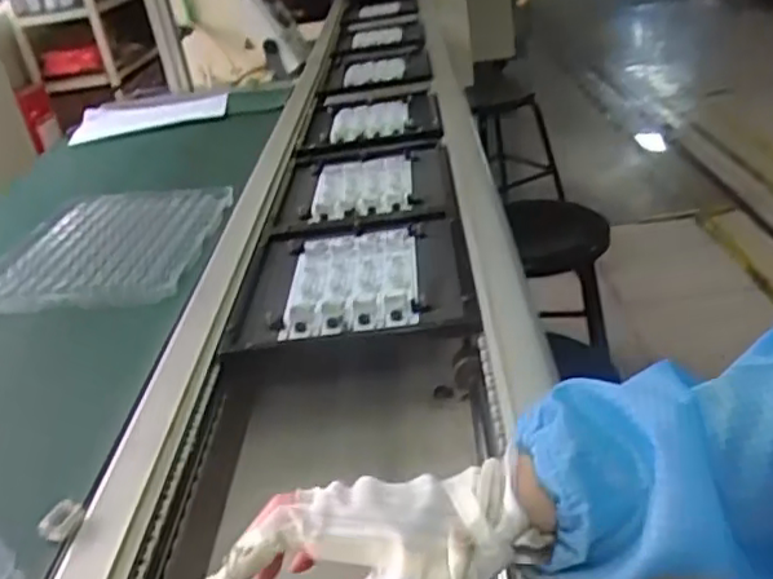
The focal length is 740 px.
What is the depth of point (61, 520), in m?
0.475
